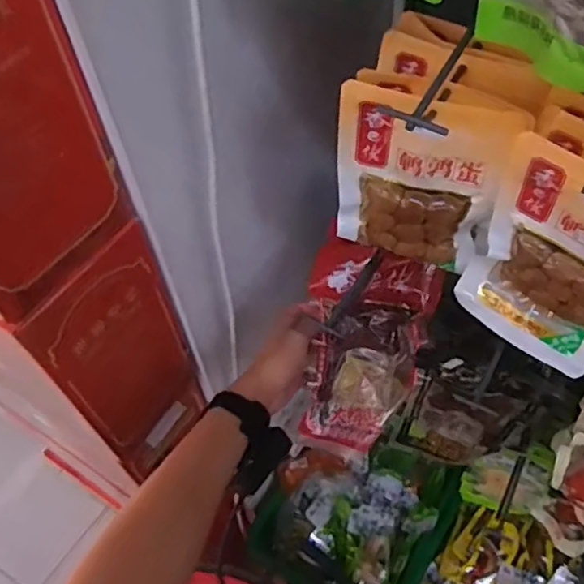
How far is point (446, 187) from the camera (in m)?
0.438
